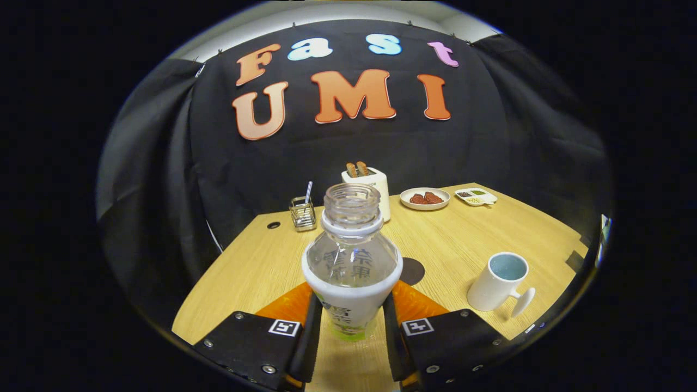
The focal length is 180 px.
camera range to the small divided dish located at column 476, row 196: 0.600m
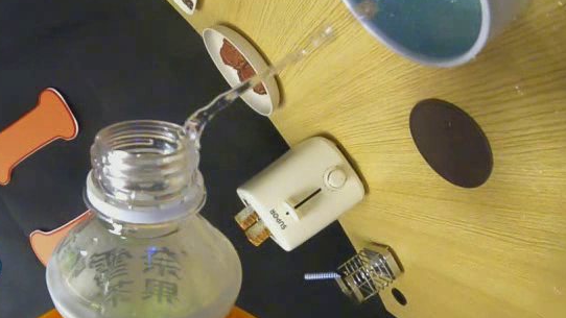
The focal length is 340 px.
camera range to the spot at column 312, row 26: 0.356m
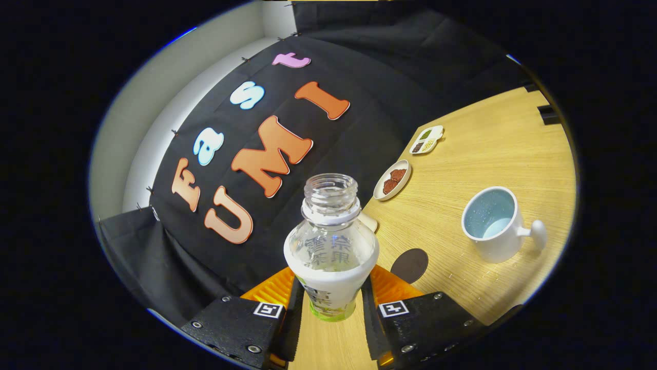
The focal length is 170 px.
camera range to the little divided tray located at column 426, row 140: 0.585m
